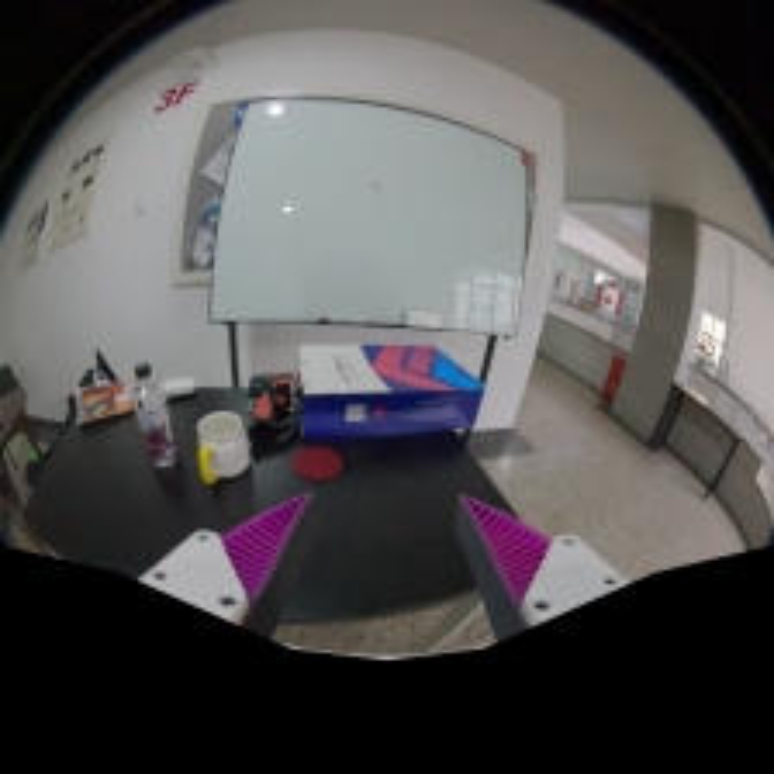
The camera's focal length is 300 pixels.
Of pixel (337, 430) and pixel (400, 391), pixel (337, 430) is lower.
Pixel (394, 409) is 6.1 centimetres above the tabletop.
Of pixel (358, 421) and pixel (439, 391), pixel (358, 421) is lower.
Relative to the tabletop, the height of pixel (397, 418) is 3.9 centimetres.
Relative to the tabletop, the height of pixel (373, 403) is 7.7 centimetres.
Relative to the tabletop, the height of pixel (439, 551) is 0.0 centimetres.
